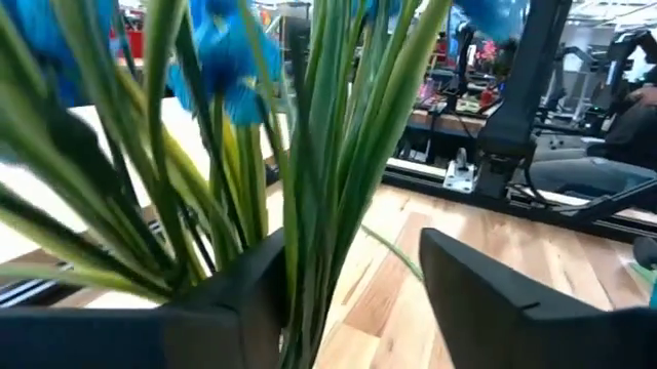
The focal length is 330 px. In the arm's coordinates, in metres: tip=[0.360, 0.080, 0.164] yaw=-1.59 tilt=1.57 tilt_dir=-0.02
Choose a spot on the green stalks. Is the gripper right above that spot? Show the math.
Green stalks: pixel (319, 195)
Where the gripper would land: below the image
Error right in the image ≈ -0.015 m
Error up in the image ≈ -0.016 m (as if seen from straight overhead; perspective puts the point's pixel above the landing spot)
Image right, in the arm's axes = (cos(yaw), sin(yaw)) = (cos(-1.59), sin(-1.59)) = (-0.019, -1.000)
Image up, in the arm's axes = (-sin(yaw), cos(yaw)) = (1.000, -0.019)
Move = error right × image right + error up × image up = -0.015 × (-0.019, -1.000) + (-0.016) × (1.000, -0.019) = (-0.016, 0.015) m
Goal = tip + move = (0.360, 0.080) + (-0.016, 0.015) = (0.344, 0.095) m
Distance to move = √((-0.016)² + 0.015²) = 0.022 m
Lined up (within 0.02 m)? 0.022 ≥ 0.02, so no
